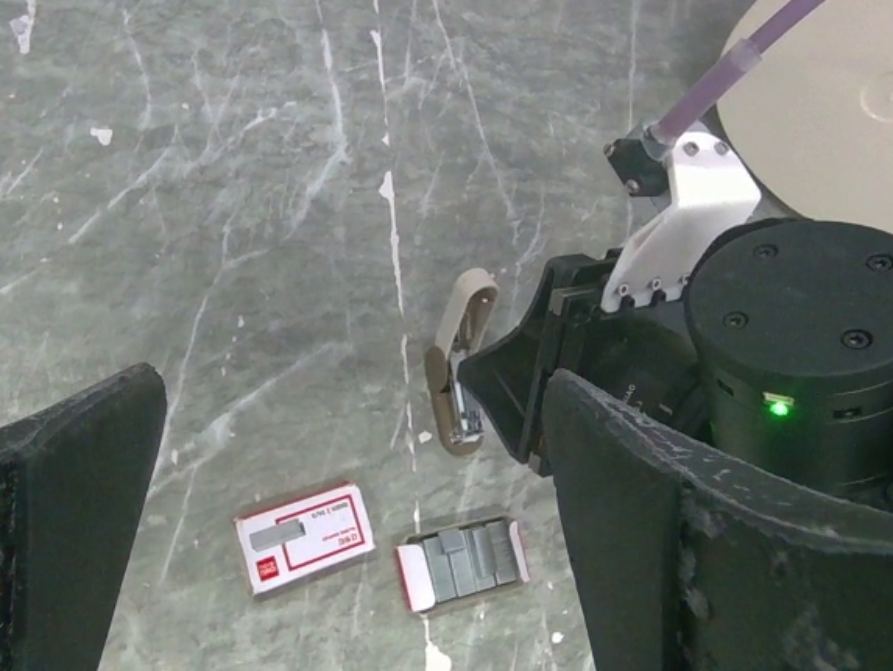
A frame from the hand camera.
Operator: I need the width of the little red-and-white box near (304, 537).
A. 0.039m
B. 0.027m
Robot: A
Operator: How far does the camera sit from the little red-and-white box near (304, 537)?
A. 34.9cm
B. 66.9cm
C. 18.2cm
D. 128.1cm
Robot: A
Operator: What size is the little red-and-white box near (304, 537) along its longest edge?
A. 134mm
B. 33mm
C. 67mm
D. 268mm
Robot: C
